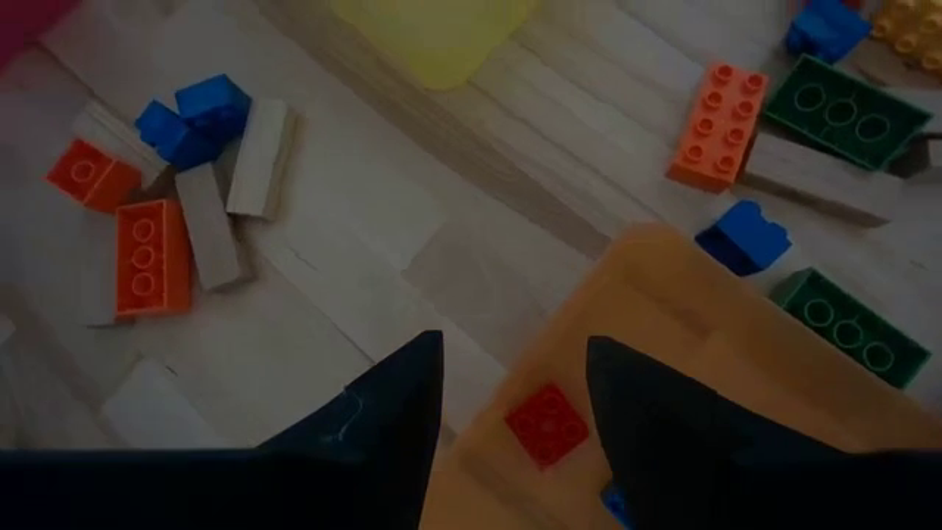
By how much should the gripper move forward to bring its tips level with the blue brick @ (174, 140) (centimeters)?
Approximately 18.5 cm.

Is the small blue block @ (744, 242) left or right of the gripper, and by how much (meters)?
Looks like 0.120 m right.

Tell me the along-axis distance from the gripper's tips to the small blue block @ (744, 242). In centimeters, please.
Something like 12.8 cm.

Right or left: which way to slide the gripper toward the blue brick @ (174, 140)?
Should be left.

